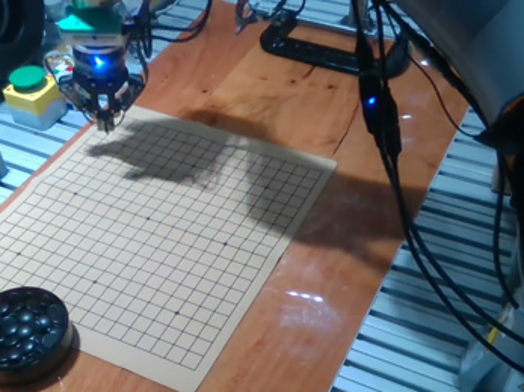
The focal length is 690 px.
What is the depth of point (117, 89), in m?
1.088
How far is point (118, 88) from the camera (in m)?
1.086
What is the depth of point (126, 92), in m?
1.118
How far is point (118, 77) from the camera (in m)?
1.069
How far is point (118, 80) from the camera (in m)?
1.074
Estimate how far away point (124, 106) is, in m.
1.115
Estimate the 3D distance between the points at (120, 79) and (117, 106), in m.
0.058
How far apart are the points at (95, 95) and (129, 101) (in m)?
0.053
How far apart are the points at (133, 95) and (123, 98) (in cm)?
3.2
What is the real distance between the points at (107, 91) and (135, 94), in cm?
4.3
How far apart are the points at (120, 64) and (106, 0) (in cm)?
12.4
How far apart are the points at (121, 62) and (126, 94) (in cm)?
8.6
